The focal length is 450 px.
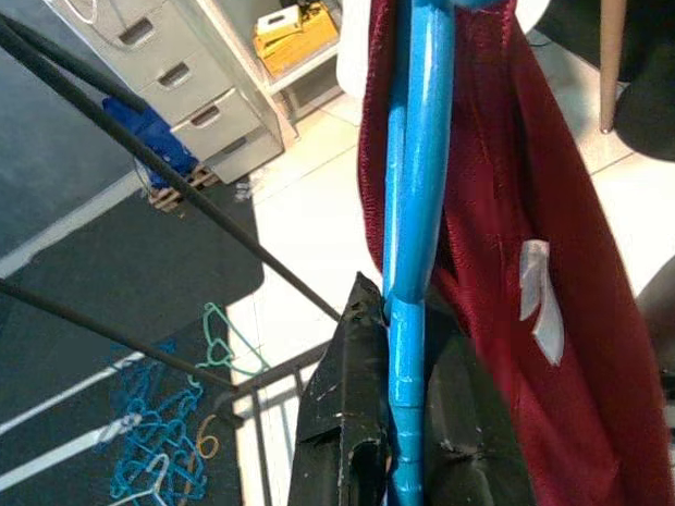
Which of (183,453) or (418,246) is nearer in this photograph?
(418,246)

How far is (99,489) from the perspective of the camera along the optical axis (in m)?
1.106

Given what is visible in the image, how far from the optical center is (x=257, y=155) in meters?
1.620

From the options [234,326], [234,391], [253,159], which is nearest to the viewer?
[234,391]

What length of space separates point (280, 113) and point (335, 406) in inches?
65.03

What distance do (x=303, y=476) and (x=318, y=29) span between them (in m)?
1.695

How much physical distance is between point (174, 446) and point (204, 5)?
130.3 cm

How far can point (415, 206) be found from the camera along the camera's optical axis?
7.1cm

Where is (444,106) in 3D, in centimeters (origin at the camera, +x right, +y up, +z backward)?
(1.7, 2.3, -6.8)

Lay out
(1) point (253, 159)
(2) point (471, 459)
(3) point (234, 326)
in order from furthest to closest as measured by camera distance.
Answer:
1. (1) point (253, 159)
2. (3) point (234, 326)
3. (2) point (471, 459)

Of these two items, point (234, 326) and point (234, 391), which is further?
point (234, 326)

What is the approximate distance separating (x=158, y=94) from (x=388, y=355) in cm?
159.3

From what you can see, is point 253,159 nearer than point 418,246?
No

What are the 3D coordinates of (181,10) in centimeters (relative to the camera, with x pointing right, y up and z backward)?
(-47.7, 74.2, -134.1)

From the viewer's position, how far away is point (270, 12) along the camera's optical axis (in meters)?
1.679

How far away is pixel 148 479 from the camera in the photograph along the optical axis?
1059 mm

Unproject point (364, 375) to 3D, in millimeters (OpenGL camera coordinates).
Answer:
(4, -20, -72)

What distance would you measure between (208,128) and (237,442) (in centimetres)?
102.2

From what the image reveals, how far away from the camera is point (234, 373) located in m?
1.129

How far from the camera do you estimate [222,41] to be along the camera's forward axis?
1539 mm

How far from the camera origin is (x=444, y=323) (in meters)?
0.082

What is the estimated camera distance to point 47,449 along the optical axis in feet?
4.168
